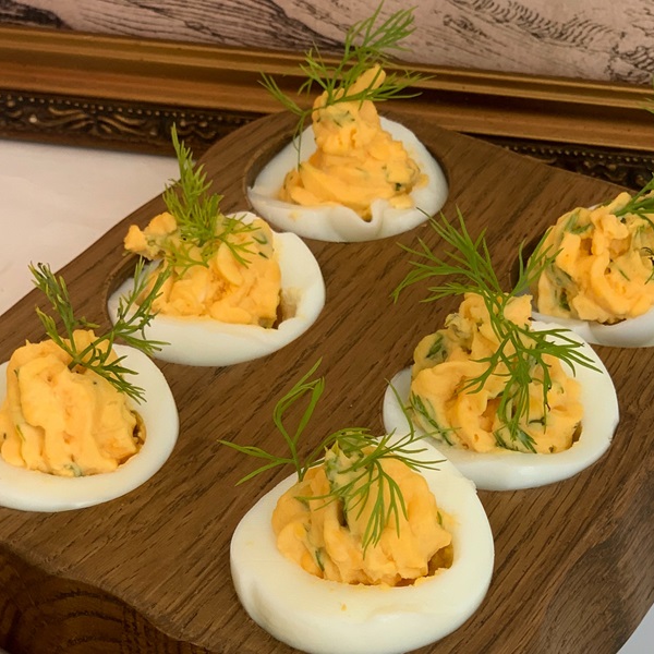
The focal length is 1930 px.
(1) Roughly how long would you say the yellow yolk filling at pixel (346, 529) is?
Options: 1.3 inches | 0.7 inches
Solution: 1.3 inches
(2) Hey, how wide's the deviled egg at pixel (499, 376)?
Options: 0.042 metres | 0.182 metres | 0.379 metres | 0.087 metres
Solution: 0.042 metres
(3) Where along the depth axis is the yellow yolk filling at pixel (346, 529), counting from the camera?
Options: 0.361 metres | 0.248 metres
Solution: 0.361 metres
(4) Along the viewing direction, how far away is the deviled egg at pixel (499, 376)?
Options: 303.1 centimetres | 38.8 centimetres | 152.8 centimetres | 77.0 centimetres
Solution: 38.8 centimetres
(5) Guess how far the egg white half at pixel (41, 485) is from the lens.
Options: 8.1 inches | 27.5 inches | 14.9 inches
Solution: 14.9 inches
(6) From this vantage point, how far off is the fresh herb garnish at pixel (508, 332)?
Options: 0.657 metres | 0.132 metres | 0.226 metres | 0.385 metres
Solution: 0.385 metres
